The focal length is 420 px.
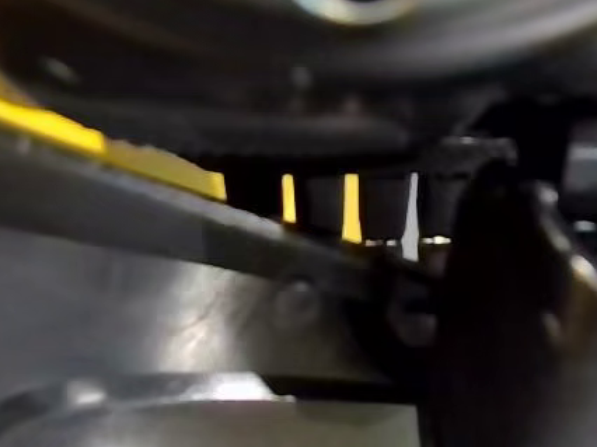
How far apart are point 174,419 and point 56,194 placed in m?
0.04

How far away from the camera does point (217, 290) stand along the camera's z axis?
74mm

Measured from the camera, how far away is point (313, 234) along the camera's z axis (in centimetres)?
7.2

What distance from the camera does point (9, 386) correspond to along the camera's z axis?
0.07 meters

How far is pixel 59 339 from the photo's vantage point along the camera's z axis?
0.242 ft

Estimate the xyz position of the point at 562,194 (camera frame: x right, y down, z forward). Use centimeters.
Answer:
(3.0, -0.3, 4.5)

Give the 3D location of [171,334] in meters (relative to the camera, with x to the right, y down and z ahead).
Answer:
(-0.021, 0.019, 0.075)

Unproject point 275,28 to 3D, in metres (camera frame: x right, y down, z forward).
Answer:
(-0.002, -0.022, 0.049)

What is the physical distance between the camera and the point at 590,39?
4.4 cm

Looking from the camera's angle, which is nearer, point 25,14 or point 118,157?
point 25,14

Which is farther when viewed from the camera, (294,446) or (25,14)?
(294,446)

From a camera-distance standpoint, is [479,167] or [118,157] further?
[118,157]

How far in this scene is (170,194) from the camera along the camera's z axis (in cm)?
7.0

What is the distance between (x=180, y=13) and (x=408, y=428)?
79 mm

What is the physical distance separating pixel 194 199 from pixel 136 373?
0.03m

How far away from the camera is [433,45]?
0.05 meters

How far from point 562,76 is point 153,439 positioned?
8.6 cm

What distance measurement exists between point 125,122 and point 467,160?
0.167 ft

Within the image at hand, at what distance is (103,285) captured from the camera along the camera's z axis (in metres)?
0.07

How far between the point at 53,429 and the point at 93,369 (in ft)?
0.04

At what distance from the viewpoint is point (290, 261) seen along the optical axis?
0.236 ft
